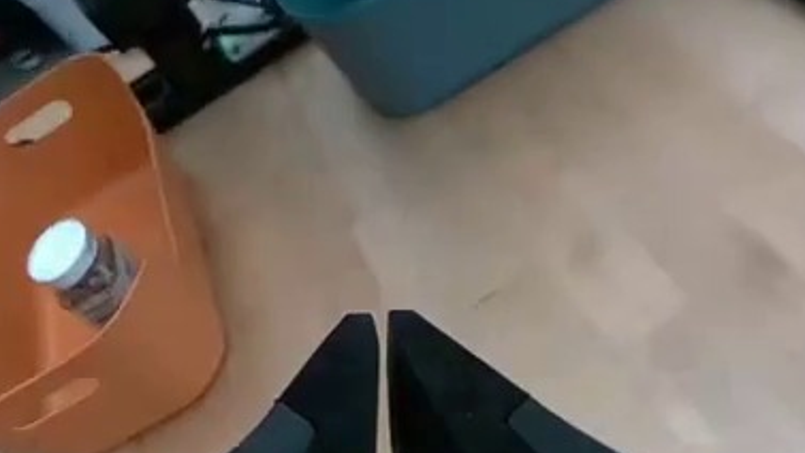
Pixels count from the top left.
Operator: If the image centre were the origin and the x-axis pointed left, would the white lid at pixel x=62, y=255's x value be positive or negative?
Robot: Positive
Operator: Would cropping away the left half of the photo leave the white lid in it?
Robot: No
